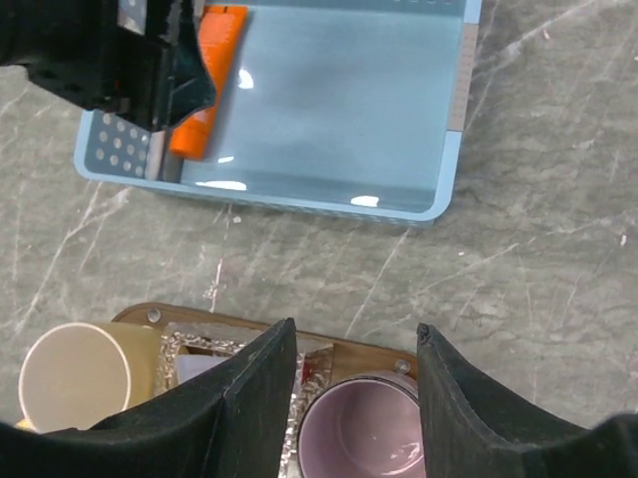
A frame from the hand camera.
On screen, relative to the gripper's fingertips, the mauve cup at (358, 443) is lower.
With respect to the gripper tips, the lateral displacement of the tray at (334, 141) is 29 millimetres to the left.
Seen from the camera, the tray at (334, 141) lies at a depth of 439 millimetres.
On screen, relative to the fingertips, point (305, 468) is lower.
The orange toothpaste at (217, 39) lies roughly 402 millimetres from the fingertips.
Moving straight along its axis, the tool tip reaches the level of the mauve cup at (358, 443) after 60 millimetres.
